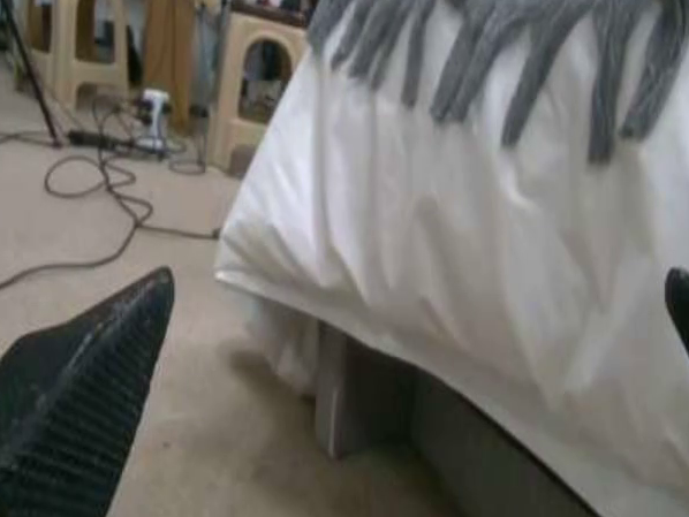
Point (213,151) appears at a camera distance of eighty-six inches.
Between point (221,116) and point (468,314), the lens is nearest to point (468,314).
From the viewpoint of this photo, point (629,466) is fourteen inches away.
From the lens, point (402,225) is about twenty-one inches away.
The estimated depth of point (332,223) from the camera is twenty-four inches.
The real-world distance between point (468,314) and point (436,356) is approximately three inches.
Point (213,151) and point (629,466) are seventy-eight inches apart.
The estimated distance from point (332,223) to point (402,225) is four inches.
